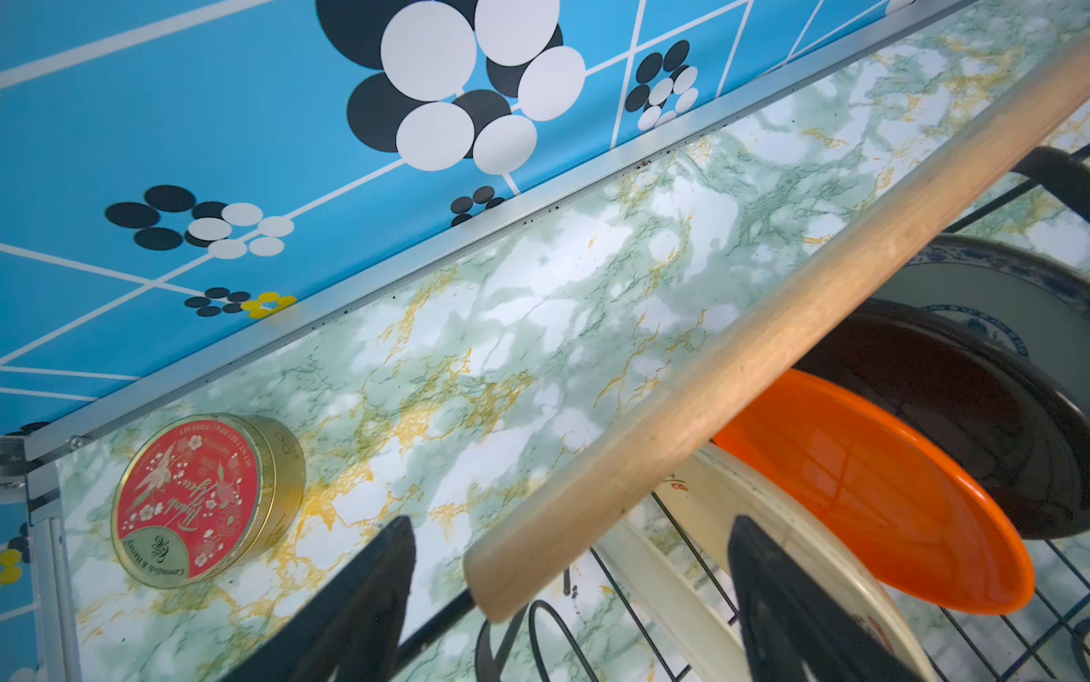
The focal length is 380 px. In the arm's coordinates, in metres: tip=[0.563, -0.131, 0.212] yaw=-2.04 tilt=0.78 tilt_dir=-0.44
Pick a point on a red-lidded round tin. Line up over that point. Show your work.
Red-lidded round tin: at (210, 489)
Going straight down, the gripper lands at: (565, 537)
Gap right in the picture ≈ -0.236 m
Gap up in the picture ≈ -0.001 m
Picture right, in the arm's axes = (cos(yaw), sin(yaw)) = (cos(-2.04), sin(-2.04)) = (-0.452, -0.892)
Picture up, in the arm's axes = (-sin(yaw), cos(yaw)) = (0.892, -0.452)
Move = gap right * picture right + gap up * picture up = -0.236 * (-0.452, -0.892) + (-0.001) * (0.892, -0.452) = (0.106, 0.211) m
Target = tip + move = (0.563, -0.131) + (0.106, 0.211) = (0.669, 0.080) m
Length of the move = sqrt(0.106^2 + 0.211^2) = 0.236 m
Lined up before the move (within 0.02 m)? 0.236 >= 0.02, so no
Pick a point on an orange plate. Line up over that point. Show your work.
Orange plate: at (937, 527)
Going straight down, the gripper lands at: (565, 537)
Gap right in the picture ≈ 0.157 m
Gap up in the picture ≈ -0.012 m (measured parallel to the ground, though from here the point appears above the landing spot)
Picture right, in the arm's axes = (cos(yaw), sin(yaw)) = (cos(-2.04), sin(-2.04)) = (-0.452, -0.892)
Picture up, in the arm's axes = (-sin(yaw), cos(yaw)) = (0.892, -0.452)
Move = gap right * picture right + gap up * picture up = 0.157 * (-0.452, -0.892) + (-0.012) * (0.892, -0.452) = (-0.082, -0.135) m
Target = tip + move = (0.563, -0.131) + (-0.082, -0.135) = (0.481, -0.266) m
Length of the move = sqrt((-0.082)^2 + (-0.135)^2) = 0.158 m
Lined up before the move (within 0.02 m)? 0.158 >= 0.02, so no
